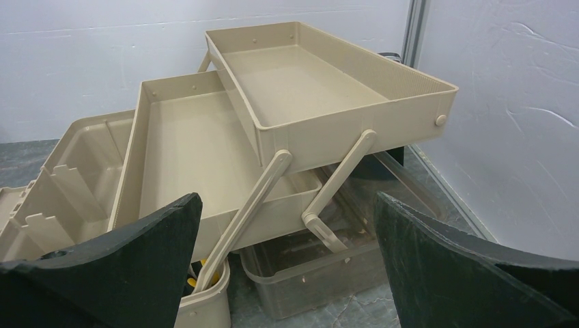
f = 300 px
Operator: what is distance of the surface at x=460, y=225 to the camera
Don't use digits.
Robot: Four hundred twelve millimetres.
Operator: How far off is the surface at x=530, y=154 from whoever took this picture? Don't use digits.
Robot: Three hundred seventy-six millimetres.
Operator: What distance is the surface at x=474, y=126 from the camera at? Don't use digits.
Robot: Four hundred seventy-four millimetres.
Operator: Estimate the camera's range to the surface at x=535, y=198. Don't use digits.
Robot: Three hundred seventy-four millimetres.
Operator: Depth estimate for the surface at x=400, y=91, please. Don't use digits.
Robot: Two hundred ninety-five millimetres.
